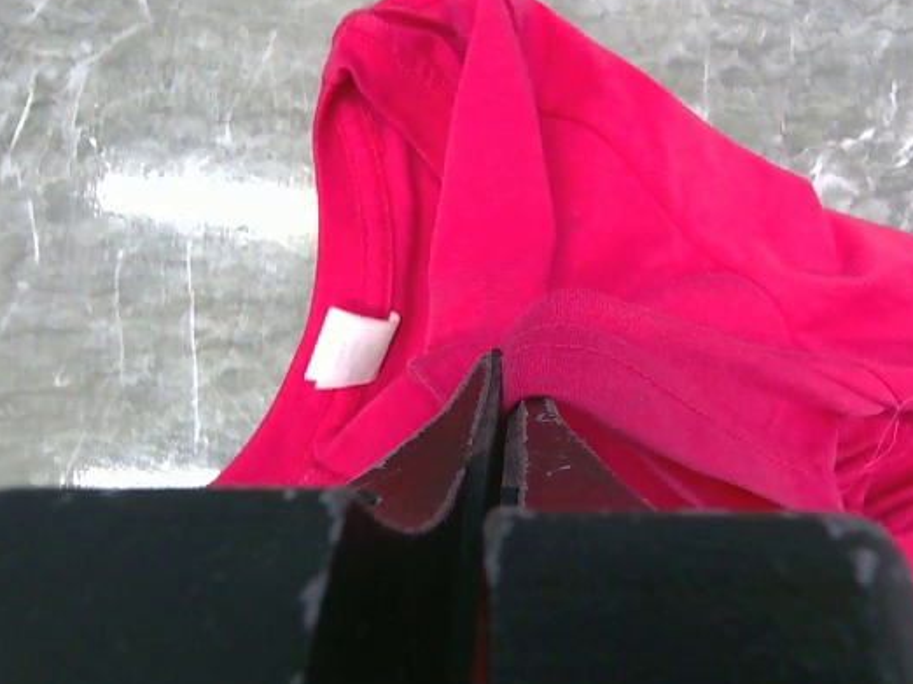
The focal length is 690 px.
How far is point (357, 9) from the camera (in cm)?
23.5
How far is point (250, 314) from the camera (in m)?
0.237
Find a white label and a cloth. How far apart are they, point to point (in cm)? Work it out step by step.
White label: pixel (354, 342), depth ≈ 22.1 cm
Cloth: pixel (649, 284), depth ≈ 23.5 cm
Offset across the image ≈ 9.9 cm
Depth offset = 23.5 − 22.1 = 1.4 cm
Distance = √(offset across the image² + depth offset²) = √(9.9² + 1.4²) = 10.0 cm
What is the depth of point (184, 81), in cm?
23.4
